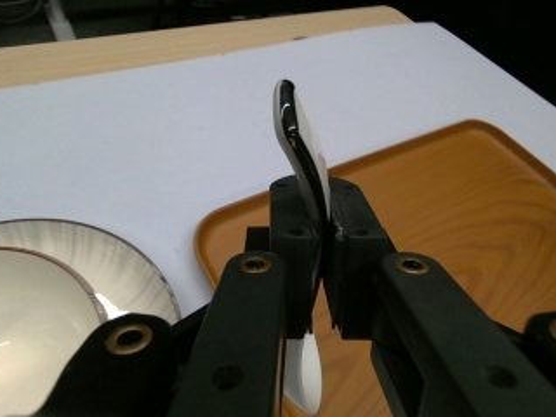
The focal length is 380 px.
Q: From the camera's point of view, is the spot at (181, 134) more than 14 cm away?
A: Yep
Q: closer to camera: the spot at (494, 94) or the white ceramic spoon at pixel (301, 146)?
A: The white ceramic spoon at pixel (301, 146)
Q: What depth would a depth sensor at the camera report for the spot at (278, 252) (centimeters)?
A: About 8.5 cm
Q: Find the real distance, not the image one, between the white ceramic spoon at pixel (301, 146) and the spot at (341, 202). (Unit: centimeters)
A: About 2.0 cm
Q: In three-dimensional space, how far apart are the spot at (287, 73) and the spot at (216, 105) (centimeters)?
A: About 10.5 cm
